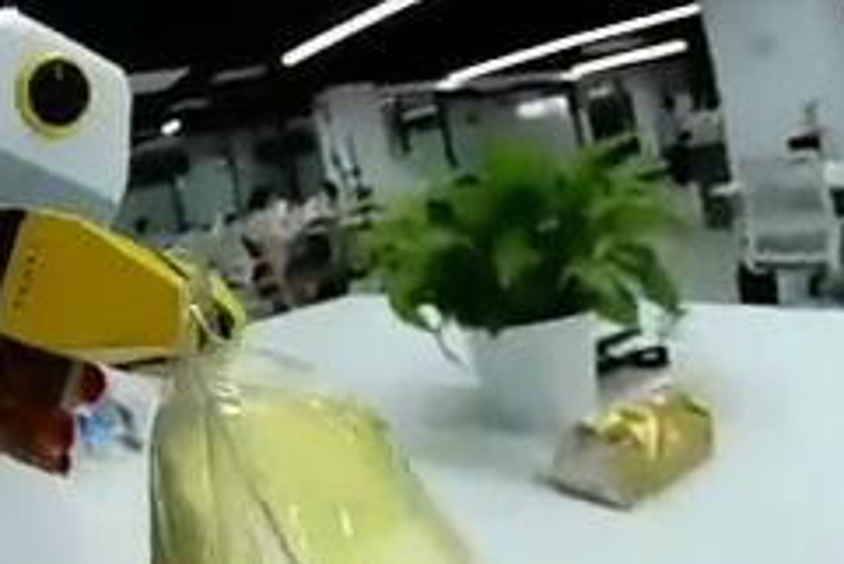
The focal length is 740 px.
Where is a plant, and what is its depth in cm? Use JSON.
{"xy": [516, 243], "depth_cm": 73.1}
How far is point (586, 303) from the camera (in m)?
0.753
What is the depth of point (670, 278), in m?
0.803
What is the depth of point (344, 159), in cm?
537.7
